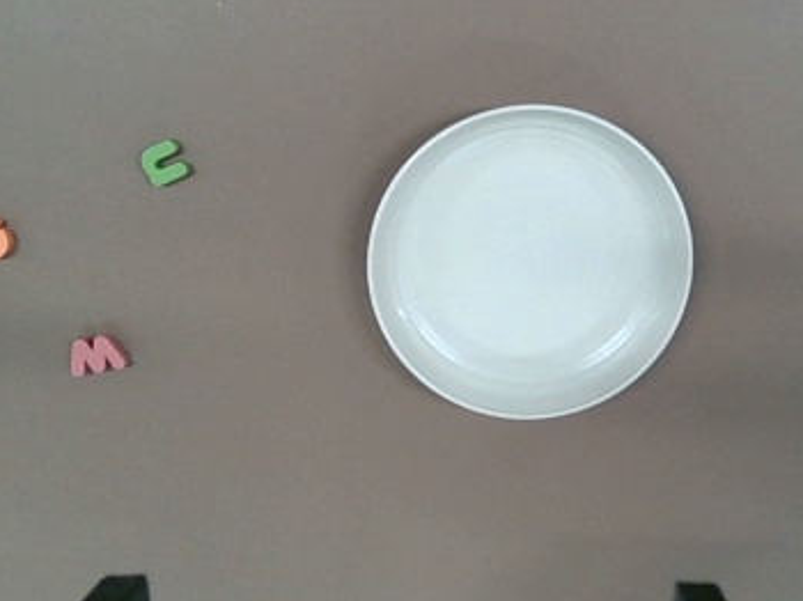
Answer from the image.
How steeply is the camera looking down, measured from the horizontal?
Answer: 72°
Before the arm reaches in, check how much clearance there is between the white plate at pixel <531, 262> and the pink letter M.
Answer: 16.6 centimeters
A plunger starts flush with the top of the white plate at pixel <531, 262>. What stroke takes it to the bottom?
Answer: 1.9 centimeters
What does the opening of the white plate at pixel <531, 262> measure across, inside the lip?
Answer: 18.8 centimeters
